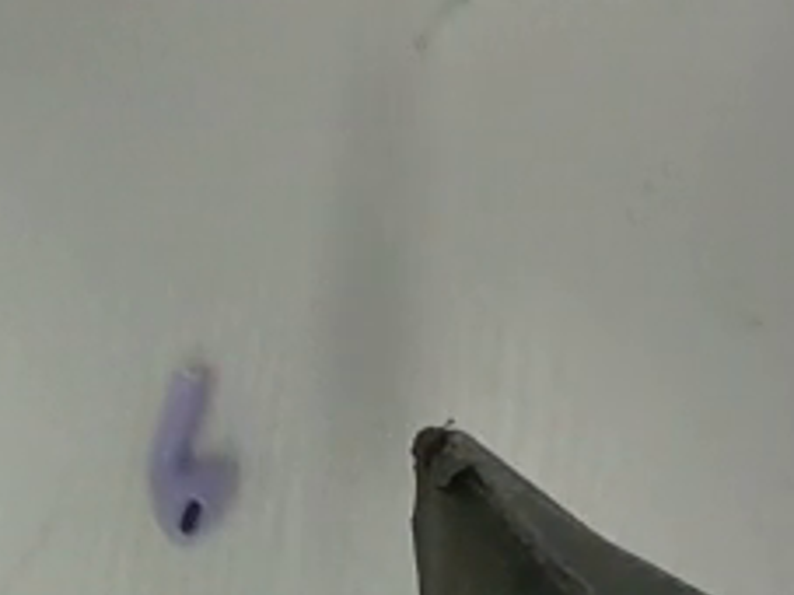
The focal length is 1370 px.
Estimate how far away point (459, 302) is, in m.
0.262
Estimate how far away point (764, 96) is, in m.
0.254
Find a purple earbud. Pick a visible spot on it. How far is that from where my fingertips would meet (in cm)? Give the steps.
Where the fingertips would meet: at (178, 456), depth: about 14.9 cm
Purple earbud: at (190, 456), depth: about 26.7 cm
Forward = object depth - fingertip depth = 26.7 - 14.9 = 11.8 cm
Right of the fingertips: about 0.1 cm
Down from the fingertips: about 1.3 cm
Total distance = sqrt(forward^2 + right^2 + down^2) = sqrt(11.8^2 + 0.1^2 + 1.3^2) = 11.9 cm
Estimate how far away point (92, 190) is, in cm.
26.5
